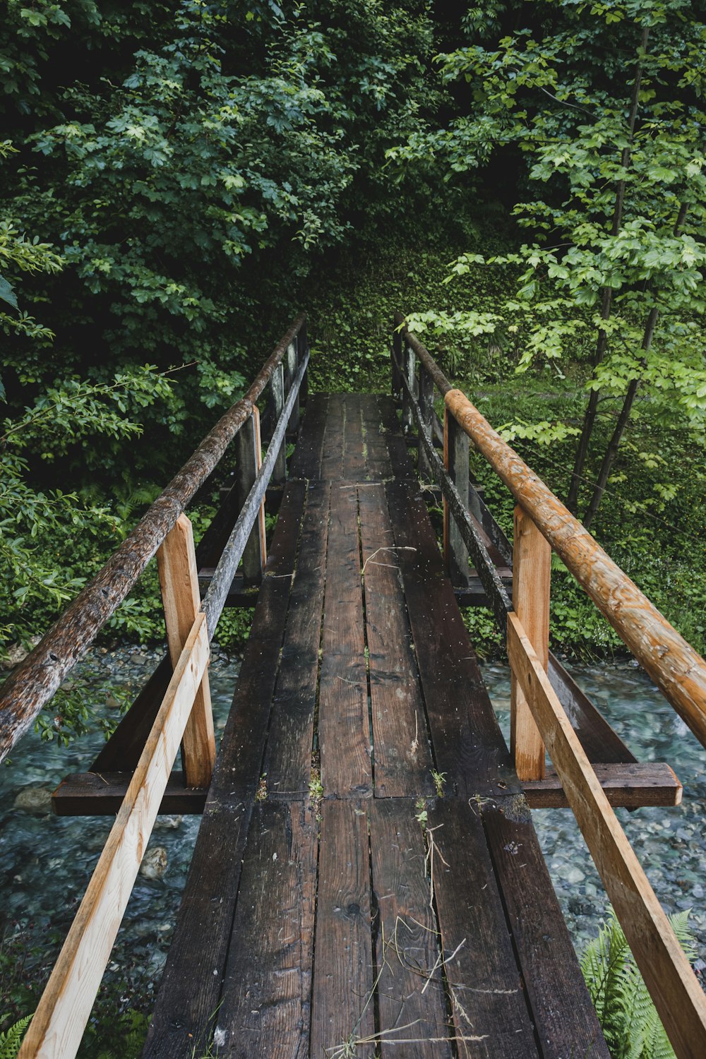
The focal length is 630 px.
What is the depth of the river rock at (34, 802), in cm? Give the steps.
Edge pixels: (14, 801), (51, 800)
Physical span ≈ 26.3 cm
Apparent span = √((51 − 14)² + (801 − 800)²) = 37 px
Distance = focal length × physical span / apparent span = 630 × 26.3 / 37 = 447.8 cm
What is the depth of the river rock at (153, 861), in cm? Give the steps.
Edge pixels: (153, 847), (153, 880)
Physical span ≈ 20.5 cm
Apparent span = 880 − 847 = 33 px
Distance = focal length × physical span / apparent span = 630 × 20.5 / 33 = 391.4 cm
